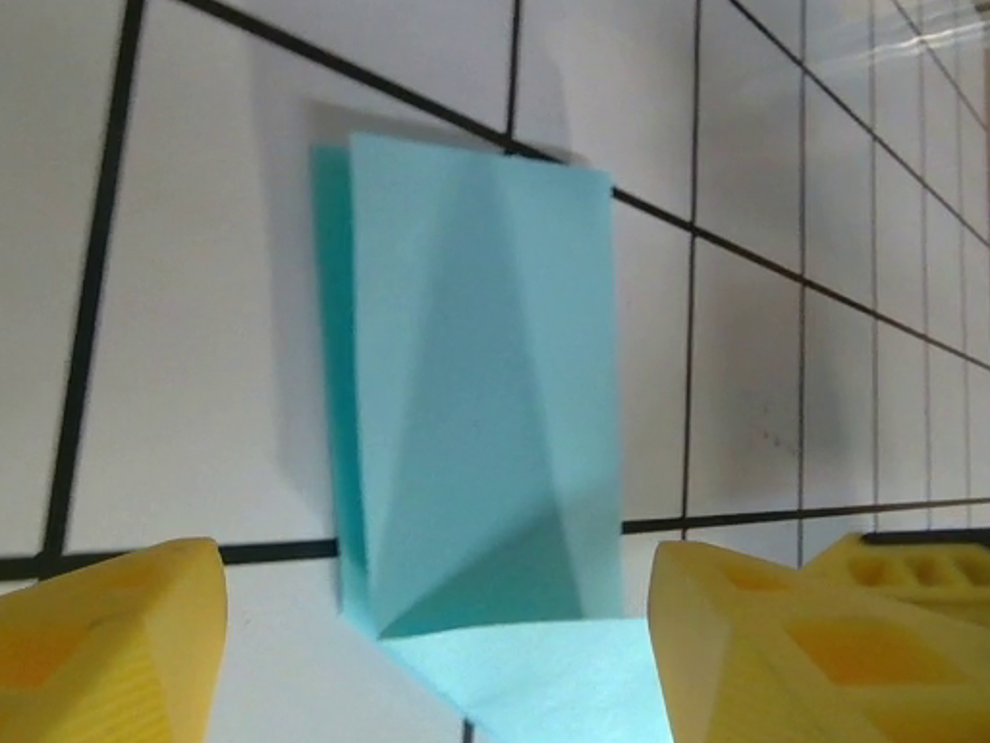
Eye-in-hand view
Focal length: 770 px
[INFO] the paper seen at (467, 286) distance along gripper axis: 0.092 metres.
